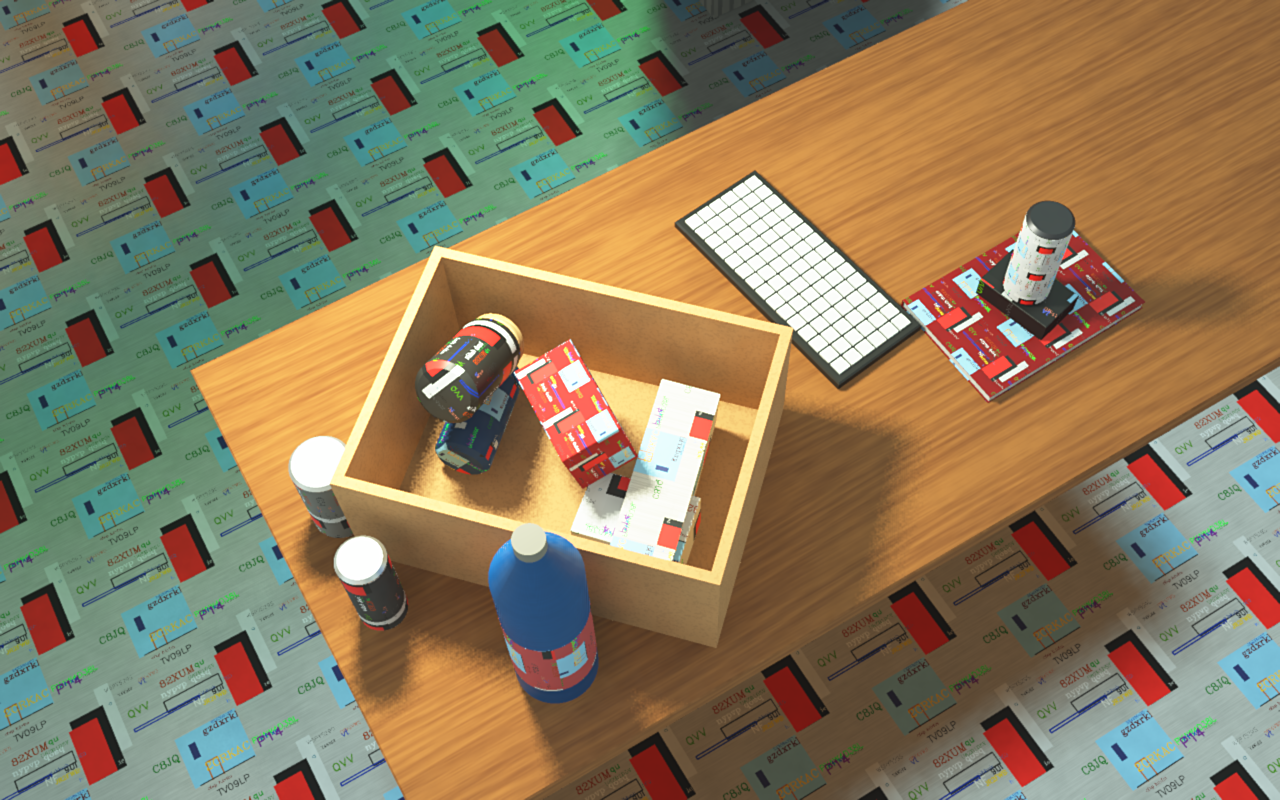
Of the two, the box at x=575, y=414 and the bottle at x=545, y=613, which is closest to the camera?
the bottle
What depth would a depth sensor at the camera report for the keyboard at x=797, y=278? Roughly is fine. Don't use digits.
six feet
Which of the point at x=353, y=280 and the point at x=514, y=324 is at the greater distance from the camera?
the point at x=353, y=280
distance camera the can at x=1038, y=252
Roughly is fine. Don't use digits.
five feet
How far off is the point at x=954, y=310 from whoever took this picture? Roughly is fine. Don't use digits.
six feet
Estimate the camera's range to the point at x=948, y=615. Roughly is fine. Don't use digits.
seven feet
